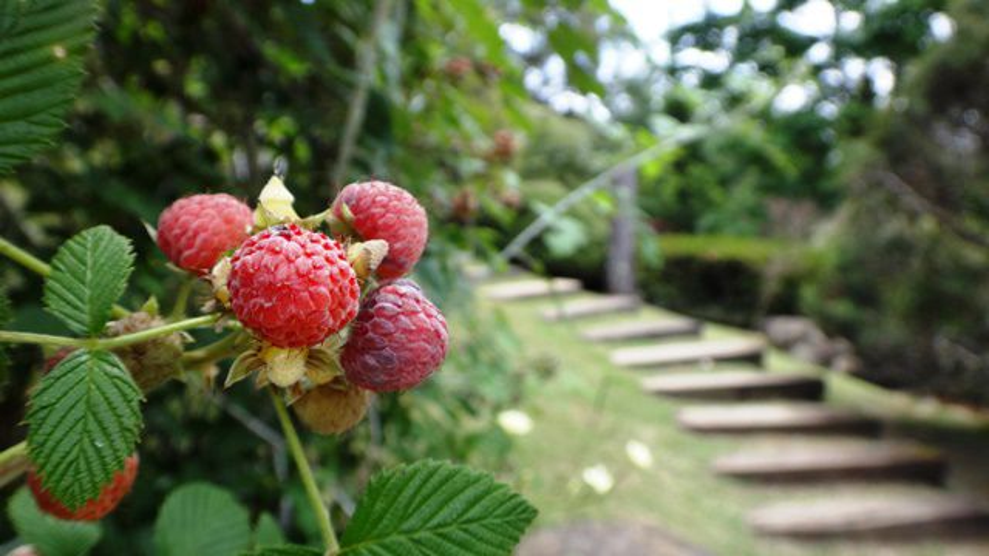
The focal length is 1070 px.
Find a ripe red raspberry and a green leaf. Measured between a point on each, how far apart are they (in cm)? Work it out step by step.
Ripe red raspberry: at (292, 286), depth ≈ 13.8 cm
Green leaf: at (82, 425), depth ≈ 13.5 cm
Offset in the image plane ≈ 3.1 cm
Depth offset = 13.8 - 13.5 = 0.3 cm
Distance = sqrt(offset in the image plane^2 + depth offset^2) = sqrt(3.1^2 + 0.3^2) = 3.1 cm
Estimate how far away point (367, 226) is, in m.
0.15
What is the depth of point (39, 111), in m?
0.14
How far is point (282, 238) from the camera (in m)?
0.14
